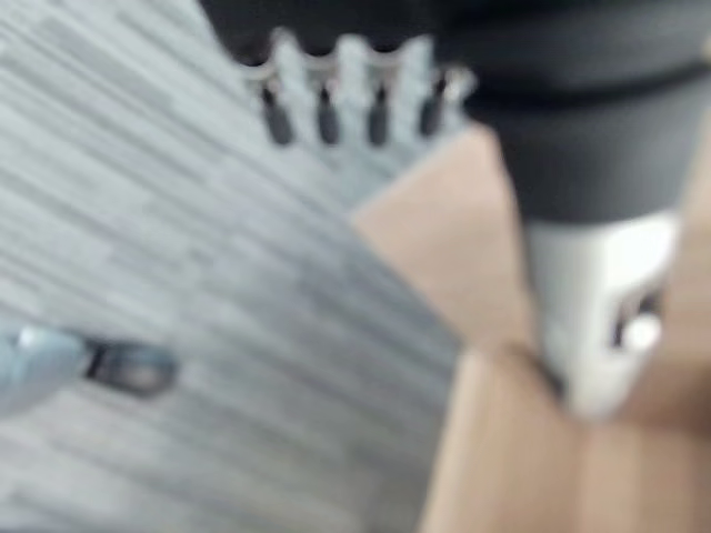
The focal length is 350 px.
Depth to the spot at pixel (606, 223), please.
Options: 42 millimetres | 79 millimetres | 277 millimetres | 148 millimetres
79 millimetres
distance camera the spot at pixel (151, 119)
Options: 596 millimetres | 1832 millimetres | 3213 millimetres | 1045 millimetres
596 millimetres
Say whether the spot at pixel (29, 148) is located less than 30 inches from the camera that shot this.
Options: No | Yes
Yes
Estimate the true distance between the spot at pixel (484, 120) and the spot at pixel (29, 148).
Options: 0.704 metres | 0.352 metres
0.704 metres
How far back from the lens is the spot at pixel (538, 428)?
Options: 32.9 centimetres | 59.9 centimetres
59.9 centimetres
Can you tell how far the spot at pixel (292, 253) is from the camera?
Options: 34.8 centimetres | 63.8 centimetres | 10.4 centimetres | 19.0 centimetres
63.8 centimetres
